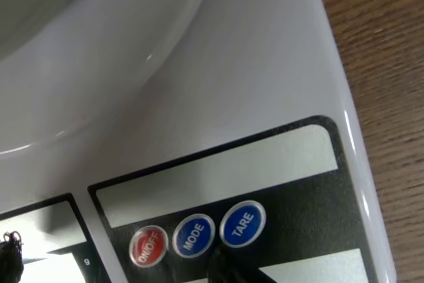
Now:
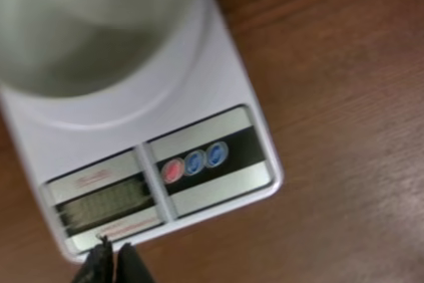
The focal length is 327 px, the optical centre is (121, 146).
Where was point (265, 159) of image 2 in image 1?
[361, 245]
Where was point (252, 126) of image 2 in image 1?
[338, 171]
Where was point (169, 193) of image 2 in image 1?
out of view
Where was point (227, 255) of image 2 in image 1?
out of view
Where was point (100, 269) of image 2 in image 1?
on the gripper
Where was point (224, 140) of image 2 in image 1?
[266, 197]
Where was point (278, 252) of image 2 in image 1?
out of view
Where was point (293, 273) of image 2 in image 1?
out of view
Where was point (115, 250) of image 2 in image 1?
out of view
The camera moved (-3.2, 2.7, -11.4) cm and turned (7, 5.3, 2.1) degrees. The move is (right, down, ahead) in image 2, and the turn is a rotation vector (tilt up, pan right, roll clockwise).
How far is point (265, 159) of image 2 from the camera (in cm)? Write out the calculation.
Match in image 1: (361, 245)
Lens distortion: too large to triangulate
Depth ≈ 20.2 cm
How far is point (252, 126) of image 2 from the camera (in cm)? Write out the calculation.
Match in image 1: (338, 171)
Lens distortion: small
With the camera's turn undone = (338, 171) rotated by (-7, -5.3, -2.1) degrees = (301, 202)
Shift in y = 202 - 126 = 76 px
Pixels from centre = 202 - 146 = 56 px
Depth = (focal length * move down - pixels from centre * move ahead) / shift = (327 * 2.7 - 56 * (-11.4)) / 76 = (882.9 - (-638.4)) / 76 = 1521.3 / 76 = 20.0 cm
